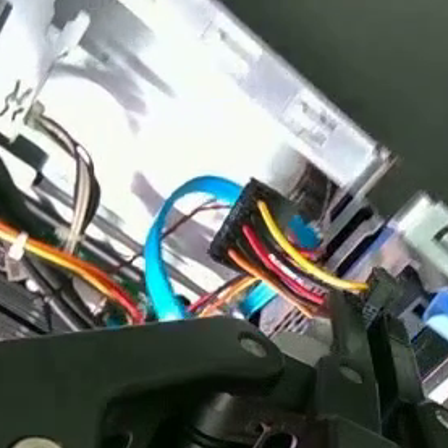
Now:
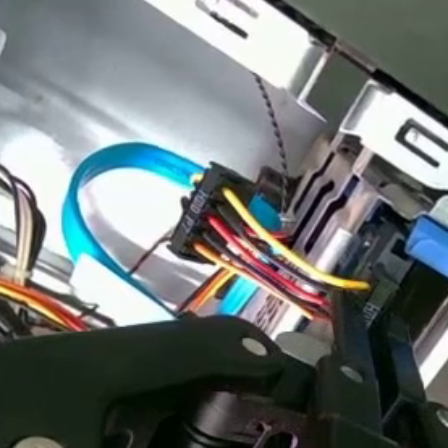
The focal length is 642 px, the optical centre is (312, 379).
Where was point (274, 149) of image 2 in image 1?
hidden
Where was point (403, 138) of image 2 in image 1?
[440, 238]
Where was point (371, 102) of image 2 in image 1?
[417, 204]
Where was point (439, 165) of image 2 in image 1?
out of view
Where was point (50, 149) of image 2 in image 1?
[109, 108]
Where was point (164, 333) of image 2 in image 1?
on the gripper
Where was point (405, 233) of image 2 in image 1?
[426, 298]
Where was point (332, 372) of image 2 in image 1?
on the gripper
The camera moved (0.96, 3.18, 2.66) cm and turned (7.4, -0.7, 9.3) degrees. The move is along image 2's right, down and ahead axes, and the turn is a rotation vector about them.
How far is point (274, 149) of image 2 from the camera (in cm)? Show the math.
Same point in image 1: hidden, so can't triangulate
Estimated depth ≈ 28.8 cm
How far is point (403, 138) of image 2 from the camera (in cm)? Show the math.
Same point in image 1: (440, 238)
Lens distortion: small
Without the rotation = (440, 238) rotated by (-7.4, 0.7, -9.3) degrees = (428, 303)
Shift in y = 303 − 138 = 165 px
Pixels from centre = 303 − 379 = -76 px
Depth = (focal length × move down − pixels from centre × move ahead) ÷ shift = (642 × 3.18 − (-76) × 2.66) ÷ 165 = (2041.56 − (-202.16)) ÷ 165 = 2243.72 ÷ 165 = 13.6 cm
